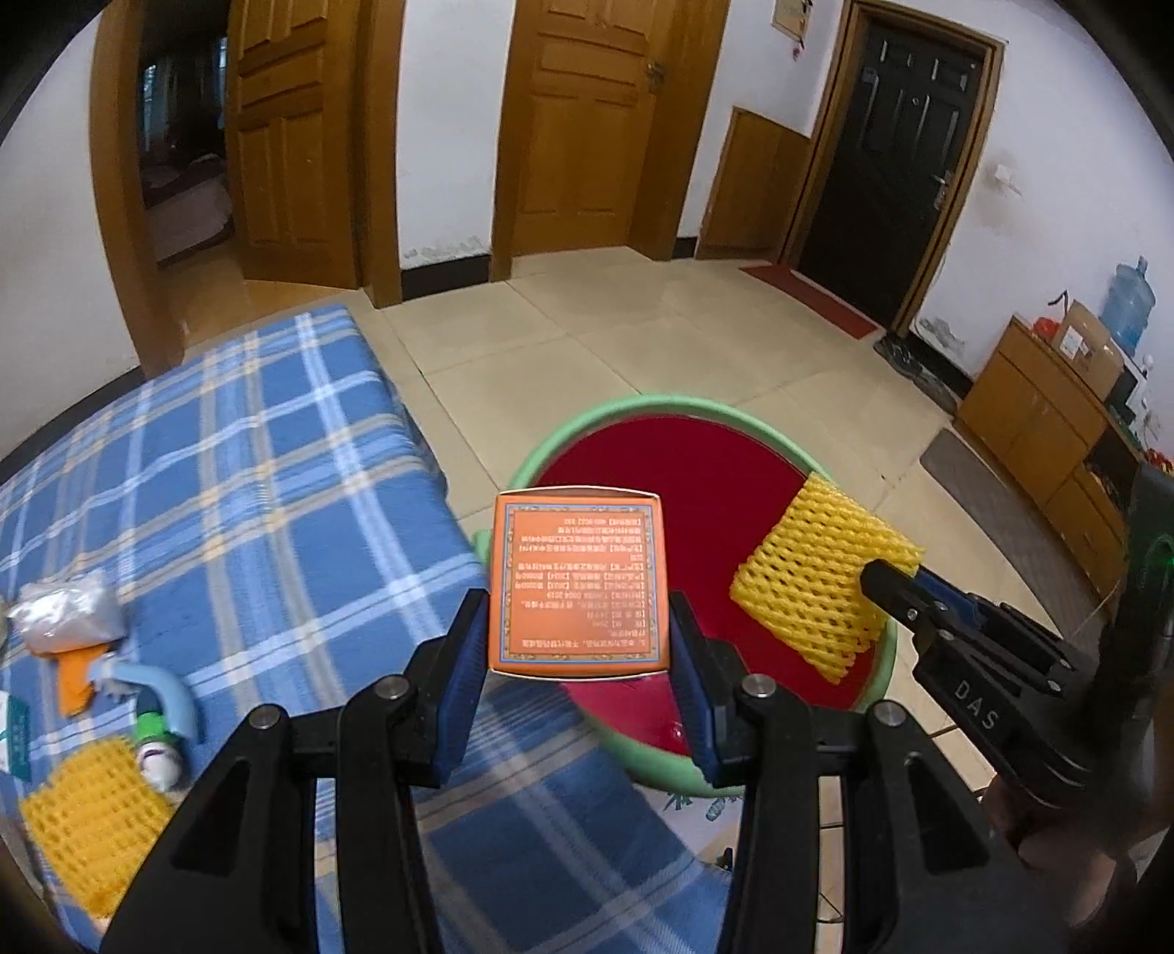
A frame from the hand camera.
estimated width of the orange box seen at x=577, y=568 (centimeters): 4.3
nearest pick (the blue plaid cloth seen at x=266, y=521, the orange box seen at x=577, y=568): orange box
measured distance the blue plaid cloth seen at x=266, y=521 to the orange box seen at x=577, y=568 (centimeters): 17.0
